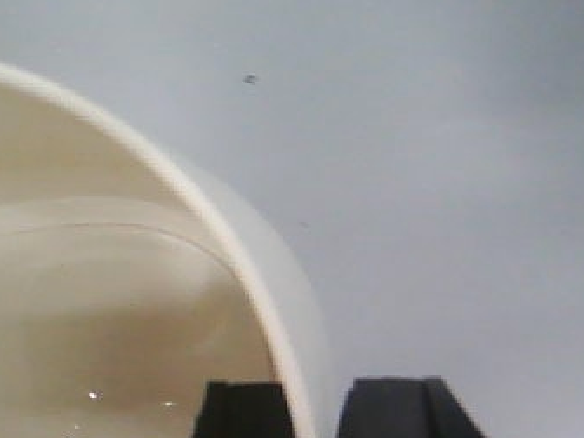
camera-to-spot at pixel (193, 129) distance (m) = 1.54
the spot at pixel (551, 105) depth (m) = 1.53
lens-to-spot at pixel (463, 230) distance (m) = 1.38
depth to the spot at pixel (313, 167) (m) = 1.47
